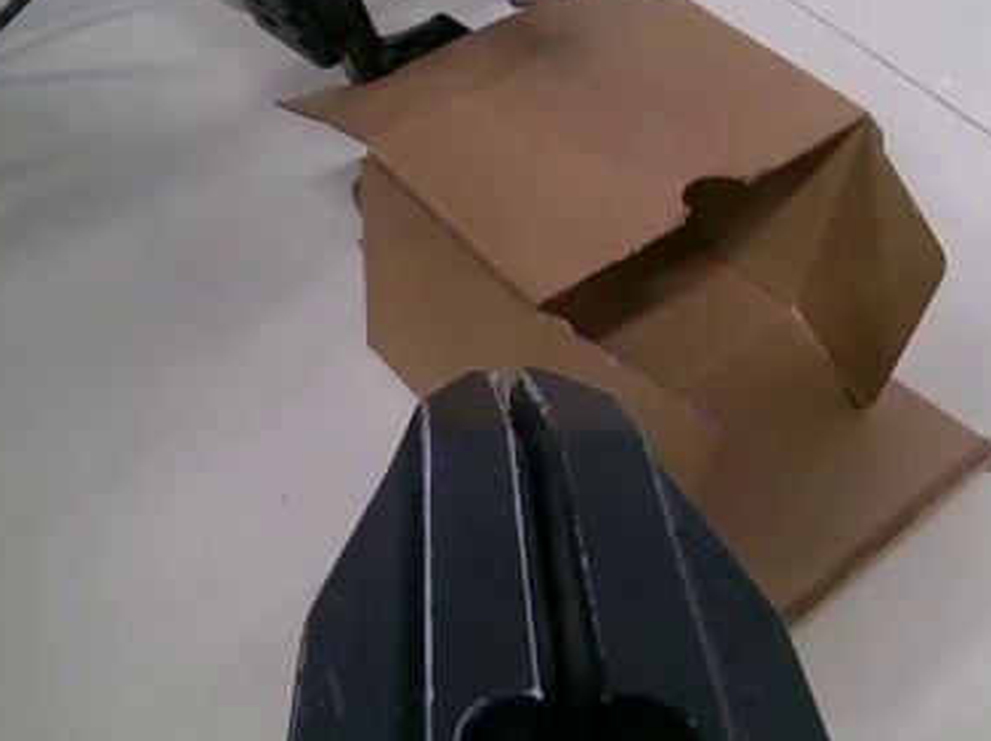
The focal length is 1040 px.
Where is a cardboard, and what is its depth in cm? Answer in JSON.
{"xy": [617, 200], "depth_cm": 23.3}
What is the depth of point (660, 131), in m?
0.249
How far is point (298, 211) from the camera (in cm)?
33.1
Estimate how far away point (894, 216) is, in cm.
25.1
